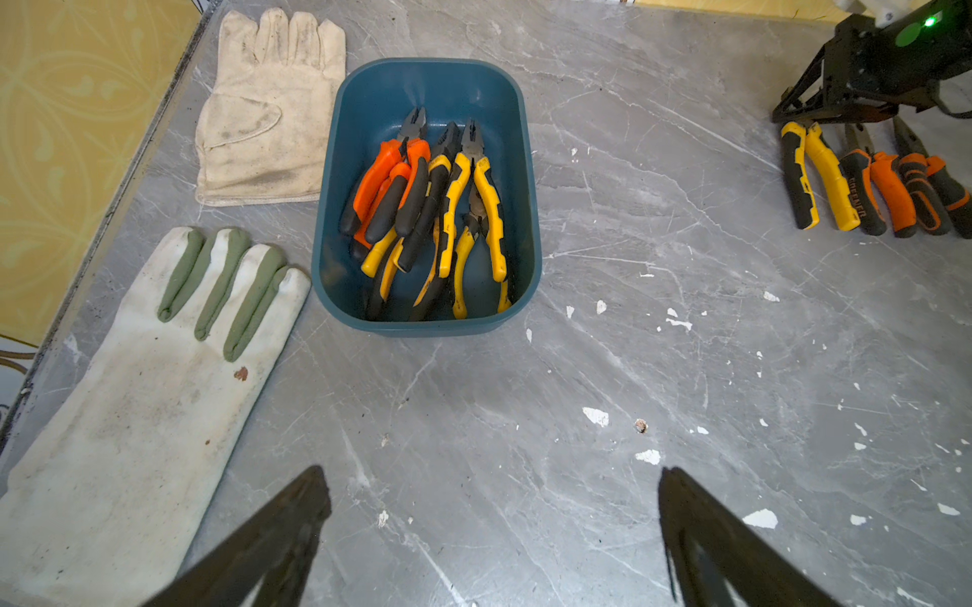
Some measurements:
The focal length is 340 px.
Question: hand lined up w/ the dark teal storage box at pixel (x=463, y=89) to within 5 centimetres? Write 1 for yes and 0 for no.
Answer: 0

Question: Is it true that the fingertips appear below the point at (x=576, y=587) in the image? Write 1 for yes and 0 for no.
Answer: 0

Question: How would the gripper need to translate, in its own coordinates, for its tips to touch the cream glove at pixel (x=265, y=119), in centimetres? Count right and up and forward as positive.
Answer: -23.1, 8.0, 32.7

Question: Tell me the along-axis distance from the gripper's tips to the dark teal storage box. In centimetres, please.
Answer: 31.6

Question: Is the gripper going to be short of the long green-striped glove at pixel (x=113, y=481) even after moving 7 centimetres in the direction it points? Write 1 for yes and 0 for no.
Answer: 1

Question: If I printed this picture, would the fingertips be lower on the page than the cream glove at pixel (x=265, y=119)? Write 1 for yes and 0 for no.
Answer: 1

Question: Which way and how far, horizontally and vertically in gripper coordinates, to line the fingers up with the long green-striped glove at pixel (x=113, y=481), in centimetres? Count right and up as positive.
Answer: -26.1, -12.8

